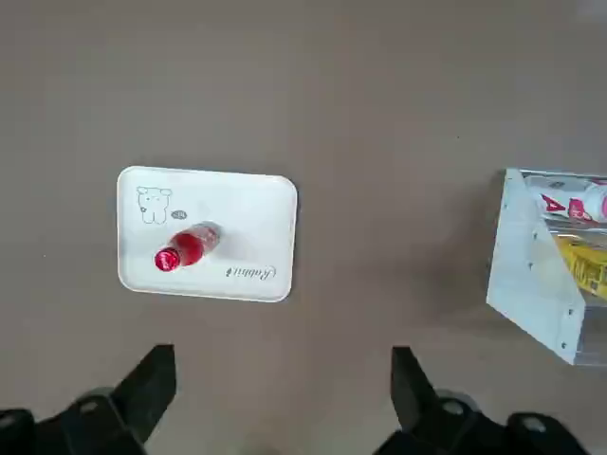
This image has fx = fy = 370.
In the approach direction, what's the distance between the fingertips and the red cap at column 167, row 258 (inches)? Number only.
11.9

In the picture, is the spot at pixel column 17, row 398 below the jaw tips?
yes

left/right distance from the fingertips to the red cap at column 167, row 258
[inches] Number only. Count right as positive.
-6.7

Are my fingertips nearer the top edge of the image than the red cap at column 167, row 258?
no

